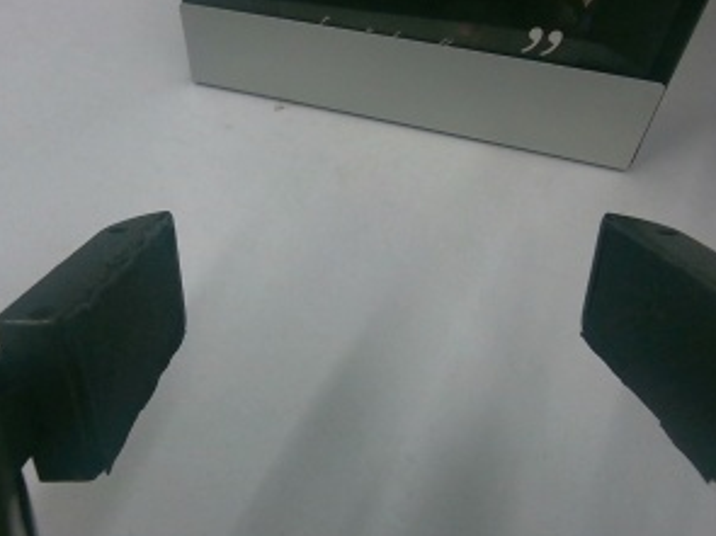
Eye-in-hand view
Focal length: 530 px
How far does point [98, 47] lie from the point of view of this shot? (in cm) 21.8
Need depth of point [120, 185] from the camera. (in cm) 17.5
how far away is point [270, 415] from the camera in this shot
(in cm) 13.1
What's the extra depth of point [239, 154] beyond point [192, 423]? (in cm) 5.0
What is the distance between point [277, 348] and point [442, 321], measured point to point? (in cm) 4.5
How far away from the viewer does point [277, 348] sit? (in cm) 14.1
